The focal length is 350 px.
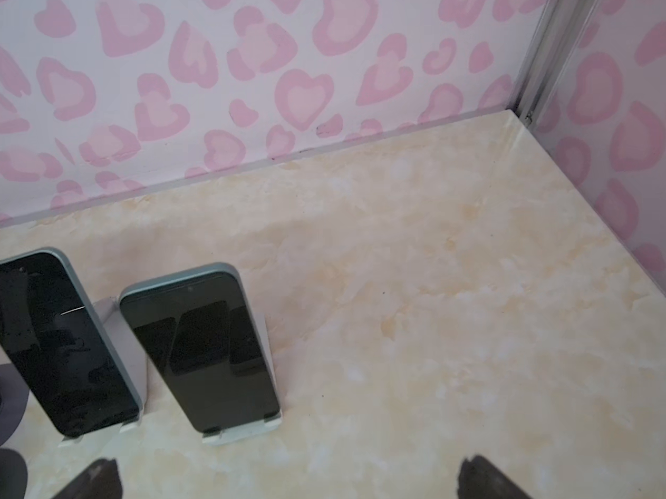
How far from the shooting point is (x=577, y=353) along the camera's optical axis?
0.325 metres

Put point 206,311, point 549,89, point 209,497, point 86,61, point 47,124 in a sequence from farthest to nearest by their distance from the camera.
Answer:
point 549,89
point 47,124
point 86,61
point 209,497
point 206,311

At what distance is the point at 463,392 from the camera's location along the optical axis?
305 millimetres

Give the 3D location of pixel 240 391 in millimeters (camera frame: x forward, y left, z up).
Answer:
(249, 69, -98)

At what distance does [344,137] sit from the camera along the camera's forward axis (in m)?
0.511

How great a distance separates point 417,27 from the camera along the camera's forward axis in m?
0.433

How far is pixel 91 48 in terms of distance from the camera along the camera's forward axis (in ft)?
1.144

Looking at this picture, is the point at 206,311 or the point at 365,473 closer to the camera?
the point at 206,311

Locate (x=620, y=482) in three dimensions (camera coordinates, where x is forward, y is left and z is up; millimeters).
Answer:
(271, -201, -155)

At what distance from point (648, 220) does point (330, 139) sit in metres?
0.361

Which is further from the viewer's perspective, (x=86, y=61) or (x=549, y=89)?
(x=549, y=89)

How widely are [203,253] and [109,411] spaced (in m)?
0.179

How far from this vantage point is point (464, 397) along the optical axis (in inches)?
11.92

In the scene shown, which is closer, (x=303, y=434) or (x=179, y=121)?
(x=303, y=434)

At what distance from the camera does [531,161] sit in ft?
1.495

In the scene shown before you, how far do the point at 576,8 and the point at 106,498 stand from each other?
22.03 inches

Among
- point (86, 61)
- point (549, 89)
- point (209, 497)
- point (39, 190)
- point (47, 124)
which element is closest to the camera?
point (209, 497)

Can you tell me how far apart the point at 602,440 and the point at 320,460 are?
21.1 cm

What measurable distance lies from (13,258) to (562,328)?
0.435 m

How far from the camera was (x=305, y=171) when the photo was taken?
460 mm

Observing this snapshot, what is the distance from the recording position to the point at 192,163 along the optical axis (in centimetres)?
47.4

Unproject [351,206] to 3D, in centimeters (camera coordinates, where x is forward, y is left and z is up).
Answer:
(42.4, -1.9, 4.5)

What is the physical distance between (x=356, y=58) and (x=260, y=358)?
1.150ft
